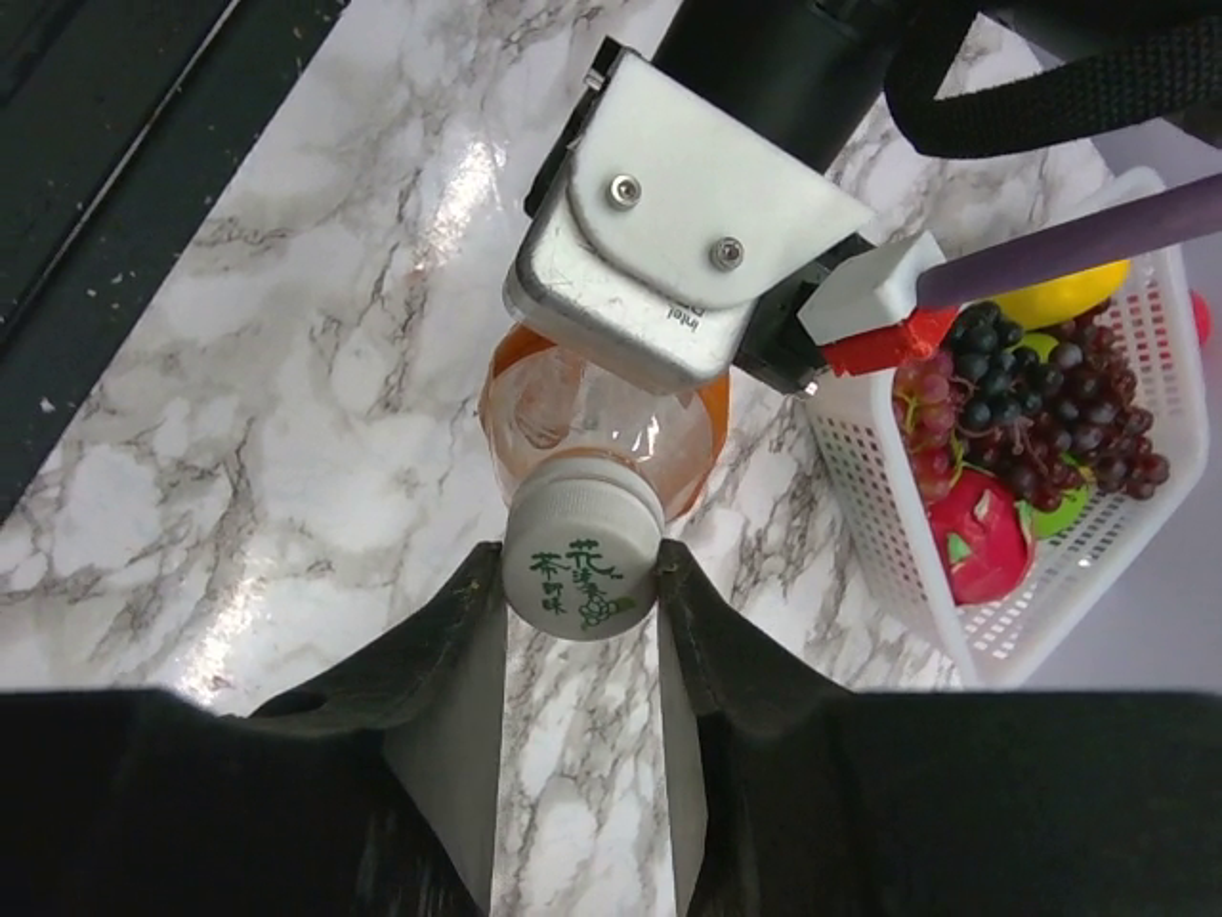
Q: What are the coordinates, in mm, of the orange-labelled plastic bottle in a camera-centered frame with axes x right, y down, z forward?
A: (-3, -1, 144)
